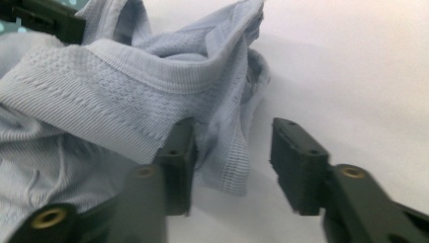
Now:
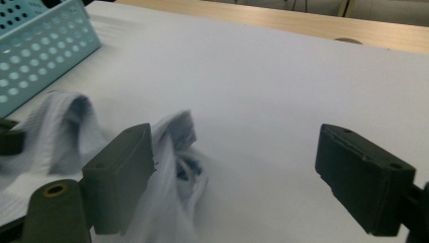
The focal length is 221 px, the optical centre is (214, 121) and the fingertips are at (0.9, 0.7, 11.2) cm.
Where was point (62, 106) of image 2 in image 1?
[119, 1]
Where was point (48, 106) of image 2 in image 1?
[105, 0]
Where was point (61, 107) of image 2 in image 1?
[118, 2]
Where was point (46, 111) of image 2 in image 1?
[104, 4]
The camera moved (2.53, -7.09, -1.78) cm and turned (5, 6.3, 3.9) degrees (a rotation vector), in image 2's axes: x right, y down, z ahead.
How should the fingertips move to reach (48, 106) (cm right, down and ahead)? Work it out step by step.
Same point in image 1: (105, 0)
Lens distortion: small
Corrected for the turn = (105, 0) rotated by (-5, -6.3, -3.9) degrees = (71, 26)
Shift in y = 26 - 106 = -80 px
Pixels from centre = 26 - 121 = -95 px
Depth = (focal length · move down - pixels from centre · move ahead) / shift = (221 · (-7.09) - (-95) · (-1.78)) / (-80) = (-1566.89 - 169.1) / (-80) = -1735.99 / (-80) = 21.7 cm
Right of the camera ≈ -16.5 cm
Down from the camera ≈ -1.4 cm
Offset = (right, down, depth) - fingertips = (-16.5, -1.4, 21.7) - (0.9, 0.7, 11.2) = (-17.4, -2.1, 10.5) cm
Between the fingers? no
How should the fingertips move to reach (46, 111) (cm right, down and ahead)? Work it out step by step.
Same point in image 1: (104, 4)
Lens distortion: small
Corrected for the turn = (104, 4) rotated by (-5, -6.3, -3.9) degrees = (70, 30)
Shift in y = 30 - 111 = -81 px
Pixels from centre = 30 - 121 = -91 px
Depth = (focal length · move down - pixels from centre · move ahead) / shift = (221 · (-7.09) - (-91) · (-1.78)) / (-81) = (-1566.89 - 161.98) / (-81) = -1728.87 / (-81) = 21.3 cm
Right of the camera ≈ -16.4 cm
Down from the camera ≈ -0.9 cm
Offset = (right, down, depth) - fingertips = (-16.4, -0.9, 21.3) - (0.9, 0.7, 11.2) = (-17.3, -1.6, 10.1) cm
Between the fingers? no
